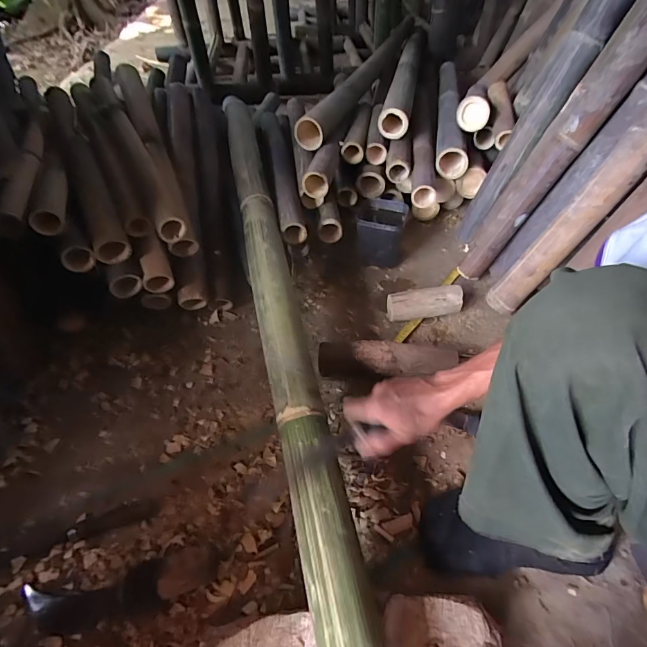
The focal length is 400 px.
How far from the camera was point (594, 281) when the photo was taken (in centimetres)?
24.2

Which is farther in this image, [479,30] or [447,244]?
[479,30]

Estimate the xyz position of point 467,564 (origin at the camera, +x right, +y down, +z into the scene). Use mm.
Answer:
(190, 314, 513)

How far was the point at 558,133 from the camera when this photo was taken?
0.683 metres

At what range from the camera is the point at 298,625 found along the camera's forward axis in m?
0.463

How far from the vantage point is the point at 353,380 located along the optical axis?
72.6cm

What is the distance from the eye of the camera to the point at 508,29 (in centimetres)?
172.8

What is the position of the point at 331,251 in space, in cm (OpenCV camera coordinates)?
(2.4, -18.3, 101.7)

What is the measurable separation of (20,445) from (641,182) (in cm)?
106.8

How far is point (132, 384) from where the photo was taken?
767mm

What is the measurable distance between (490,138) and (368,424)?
80.2cm

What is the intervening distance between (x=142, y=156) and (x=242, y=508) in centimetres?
71.7

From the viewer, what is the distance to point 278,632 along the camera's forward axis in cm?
45.8

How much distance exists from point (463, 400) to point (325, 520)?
22.3cm

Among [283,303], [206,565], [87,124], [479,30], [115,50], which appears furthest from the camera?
[115,50]

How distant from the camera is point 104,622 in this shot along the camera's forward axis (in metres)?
0.519

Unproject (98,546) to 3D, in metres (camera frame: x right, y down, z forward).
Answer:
(-0.304, 0.304, 0.579)

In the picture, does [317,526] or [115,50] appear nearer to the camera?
[317,526]

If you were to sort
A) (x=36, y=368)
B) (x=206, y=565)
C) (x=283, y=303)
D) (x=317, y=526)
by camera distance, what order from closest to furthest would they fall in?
(x=317, y=526) < (x=206, y=565) < (x=283, y=303) < (x=36, y=368)

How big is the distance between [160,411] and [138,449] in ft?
0.227

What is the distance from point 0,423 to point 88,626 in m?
0.344

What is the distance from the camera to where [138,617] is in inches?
20.49

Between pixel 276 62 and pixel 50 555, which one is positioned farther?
pixel 276 62
